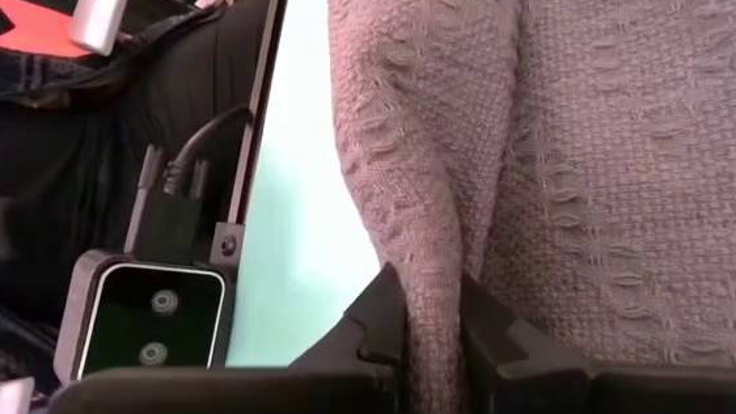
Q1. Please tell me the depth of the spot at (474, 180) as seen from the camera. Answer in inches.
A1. 4.4 inches

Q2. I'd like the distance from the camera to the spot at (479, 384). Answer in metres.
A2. 0.069 metres

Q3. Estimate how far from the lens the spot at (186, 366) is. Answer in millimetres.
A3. 163 millimetres

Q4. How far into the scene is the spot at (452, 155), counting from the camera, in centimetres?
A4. 11.2 centimetres

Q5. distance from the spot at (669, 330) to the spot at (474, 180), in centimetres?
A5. 5.7 centimetres

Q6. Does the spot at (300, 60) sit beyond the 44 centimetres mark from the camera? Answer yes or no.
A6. No

